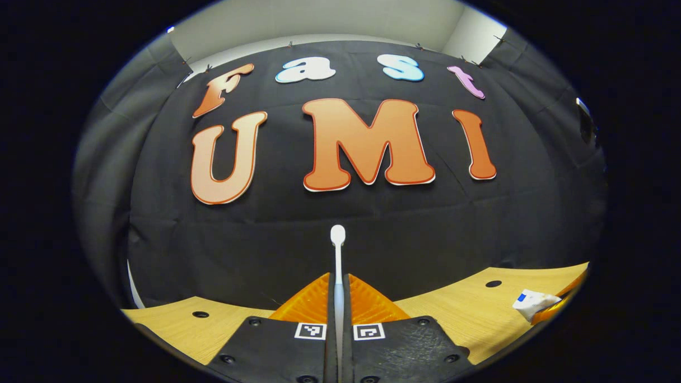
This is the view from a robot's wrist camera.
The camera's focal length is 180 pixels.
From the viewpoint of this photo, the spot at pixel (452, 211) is 49.5 cm away.
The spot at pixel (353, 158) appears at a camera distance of 48.0 cm.
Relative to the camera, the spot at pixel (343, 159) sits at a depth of 48.3 cm.
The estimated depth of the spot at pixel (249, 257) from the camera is 42.6 cm.
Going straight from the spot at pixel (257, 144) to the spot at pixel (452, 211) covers 65.9 cm.
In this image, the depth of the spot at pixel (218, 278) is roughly 39.9 cm.
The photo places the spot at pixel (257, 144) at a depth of 48.9 cm.
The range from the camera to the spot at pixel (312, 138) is 49.8 cm.
